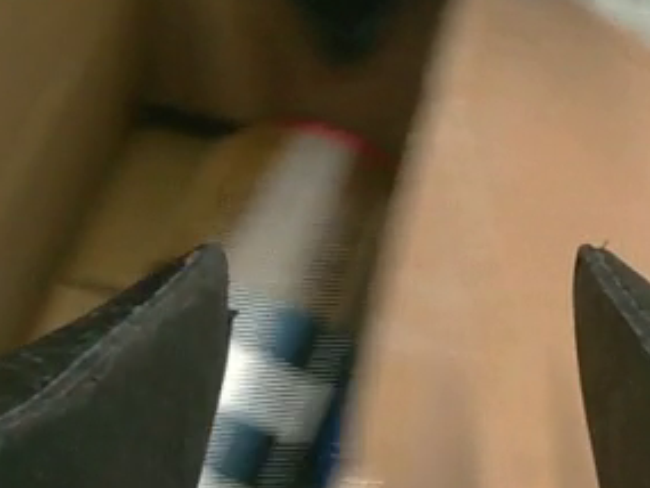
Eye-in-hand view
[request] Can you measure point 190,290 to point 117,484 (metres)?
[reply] Roughly 0.034 m.
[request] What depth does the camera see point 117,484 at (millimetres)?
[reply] The depth is 102 mm.
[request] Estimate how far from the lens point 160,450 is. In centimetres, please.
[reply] The depth is 11.7 cm.
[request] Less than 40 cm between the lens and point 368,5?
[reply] Yes.
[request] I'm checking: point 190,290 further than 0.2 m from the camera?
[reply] No.
